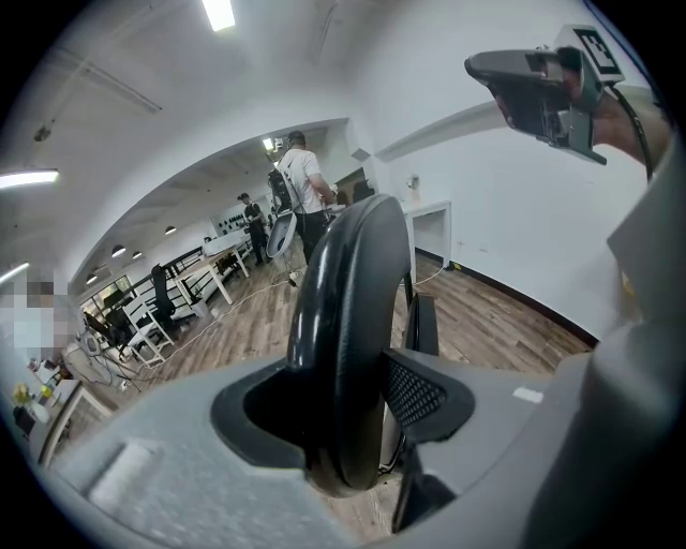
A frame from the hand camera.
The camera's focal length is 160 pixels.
Camera-to-spot at pixel (366, 152) range?
about 2.12 m
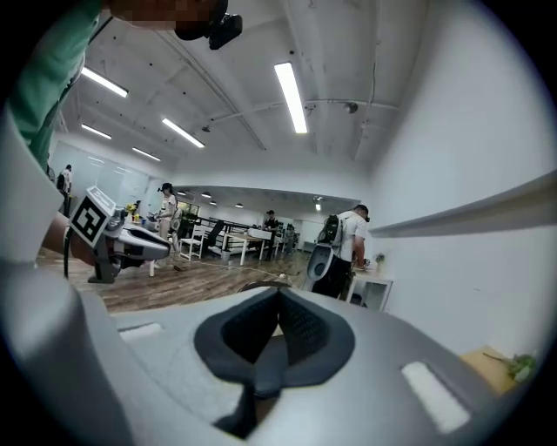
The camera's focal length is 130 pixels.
Camera-to-spot at pixel (371, 202) range?
about 2.56 m
